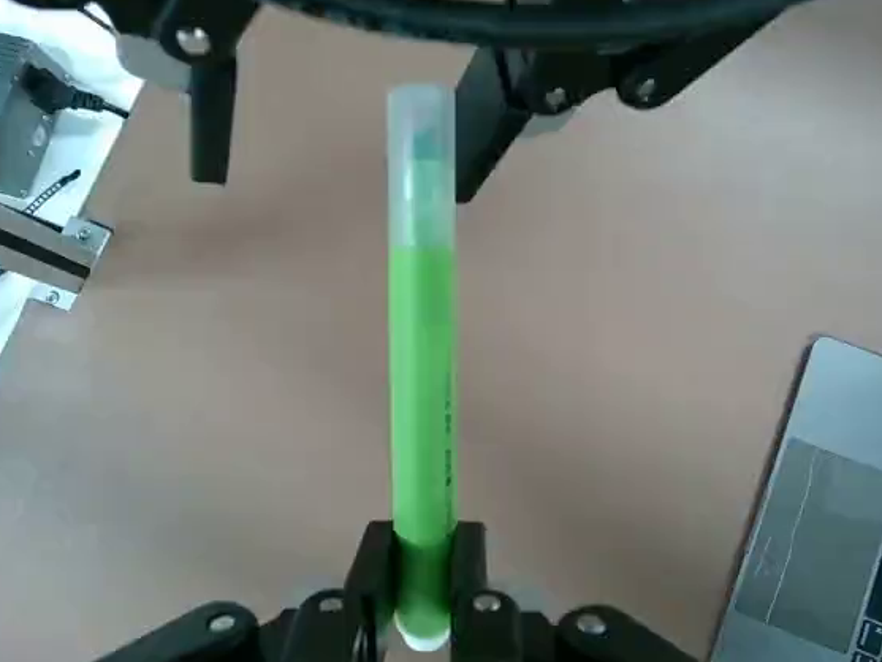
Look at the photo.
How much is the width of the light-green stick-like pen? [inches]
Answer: ~0.6 in
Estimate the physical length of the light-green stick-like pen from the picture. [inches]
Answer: ~5.0 in
